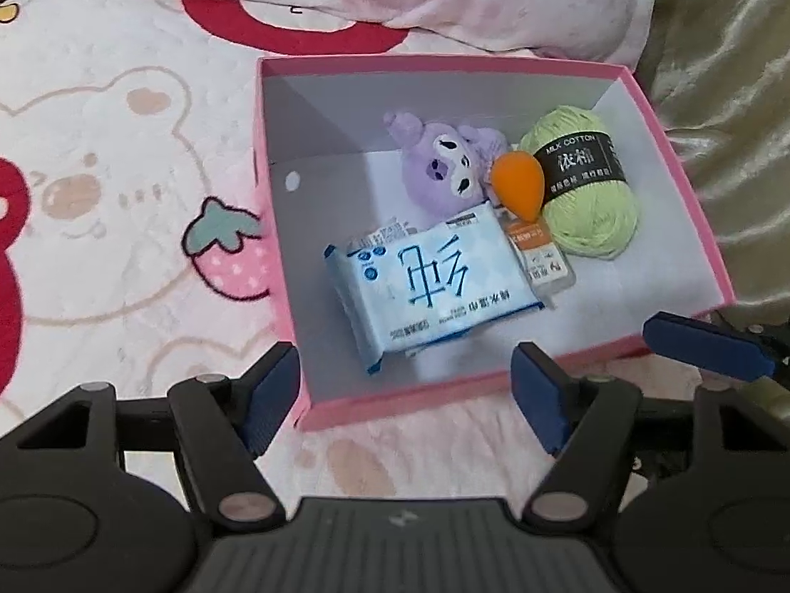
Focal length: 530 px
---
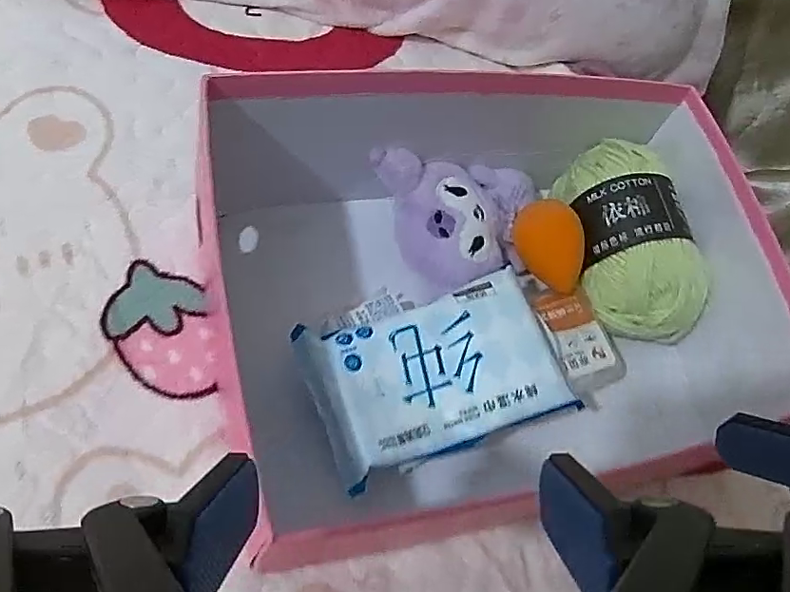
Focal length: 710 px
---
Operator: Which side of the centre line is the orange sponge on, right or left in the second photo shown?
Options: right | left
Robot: right
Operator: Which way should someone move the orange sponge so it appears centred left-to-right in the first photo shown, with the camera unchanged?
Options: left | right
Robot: left
